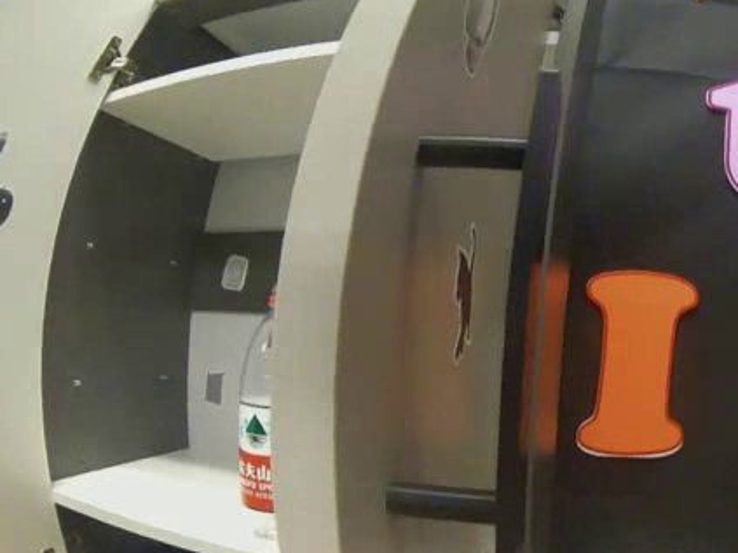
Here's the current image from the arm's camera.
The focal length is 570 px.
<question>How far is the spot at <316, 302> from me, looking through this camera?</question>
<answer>Roughly 0.120 m.</answer>
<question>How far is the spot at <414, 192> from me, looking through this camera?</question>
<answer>Roughly 0.159 m.</answer>
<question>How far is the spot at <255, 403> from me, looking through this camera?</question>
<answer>Roughly 0.444 m.</answer>
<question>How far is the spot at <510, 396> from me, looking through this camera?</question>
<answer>Roughly 0.134 m.</answer>
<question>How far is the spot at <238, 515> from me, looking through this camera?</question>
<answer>Roughly 0.500 m.</answer>
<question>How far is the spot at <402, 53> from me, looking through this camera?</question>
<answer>Roughly 0.131 m.</answer>
